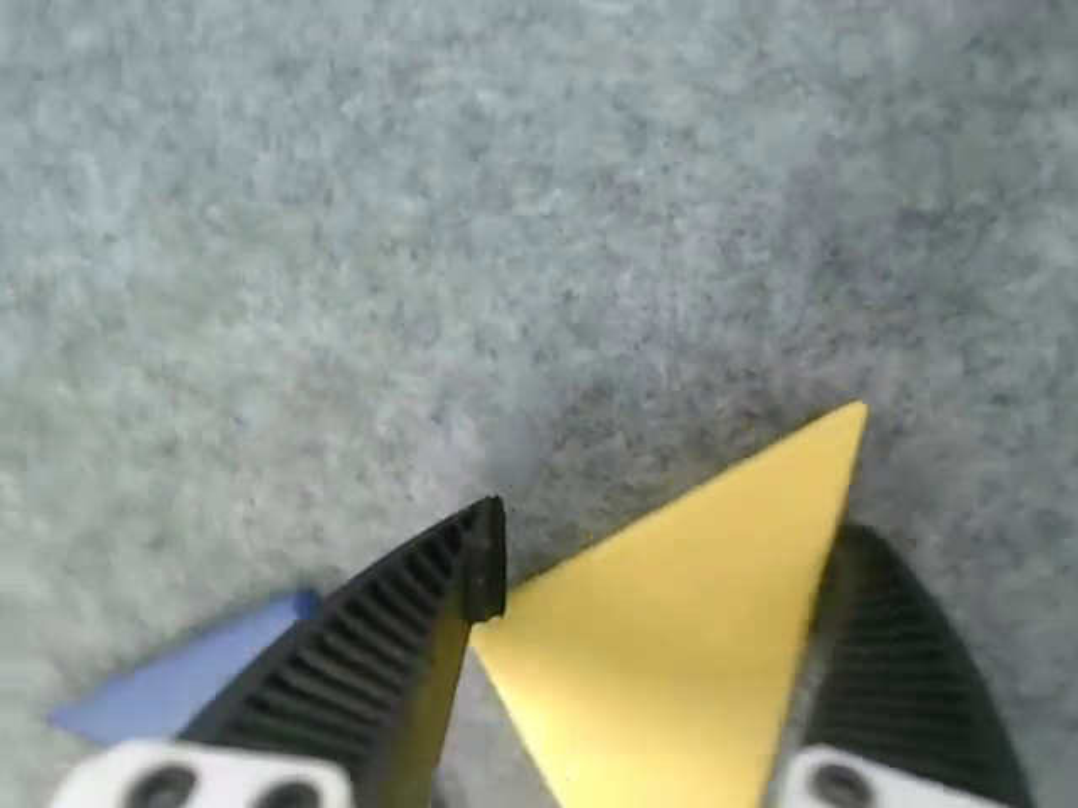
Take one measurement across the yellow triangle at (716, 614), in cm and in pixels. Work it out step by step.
Physical size ≈ 3.5 cm
Edge pixels: (658, 511), (781, 728)
Apparent size = √((781 − 658)² + (728 − 511)²) = 249 px
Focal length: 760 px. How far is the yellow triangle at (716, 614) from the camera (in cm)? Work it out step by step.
Depth = focal length × physical size ÷ apparent size = 760 × 3.5 ÷ 249 = 10.7 cm
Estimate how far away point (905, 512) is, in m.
0.114
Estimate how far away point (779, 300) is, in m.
0.116
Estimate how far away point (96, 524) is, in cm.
13.2
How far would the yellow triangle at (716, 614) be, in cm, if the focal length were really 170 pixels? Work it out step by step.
Depth = focal length × physical size ÷ apparent size = 170 × 3.5 ÷ 249 = 2.4 cm
